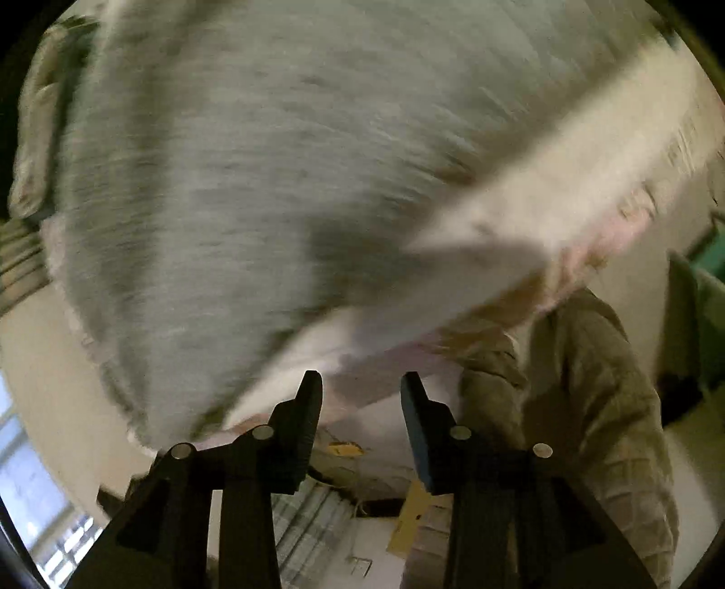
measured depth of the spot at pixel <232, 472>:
63 mm
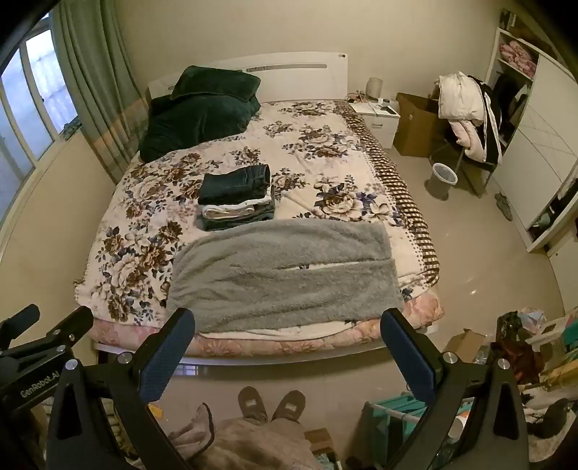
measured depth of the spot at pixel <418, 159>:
1950 mm
